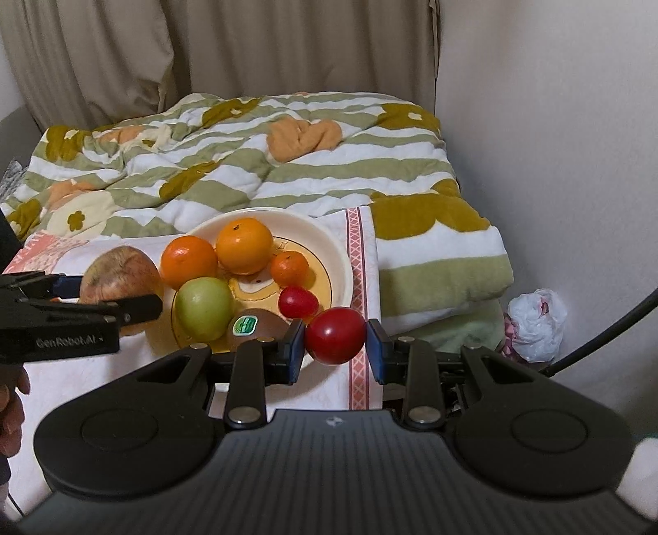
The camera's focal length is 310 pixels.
Input: Which would a lidar pulse from the camera bounce back from sooner: the green apple or the red tomato located at (x=337, y=333)?
Output: The red tomato
Input: Dragging the green apple to the left in the image: toward the centre or away from the centre?
Output: Away from the centre
Input: Tap the green apple on its side farthest from the red tomato located at (x=337, y=333). Does it scoot right or left as the camera sees it?
Output: Right
Input: Suppose one were moved onto the camera's line of sight to the other, both keeping their distances. Which of the green apple or the red tomato located at (x=337, y=333) would do the blocking?
Output: The red tomato
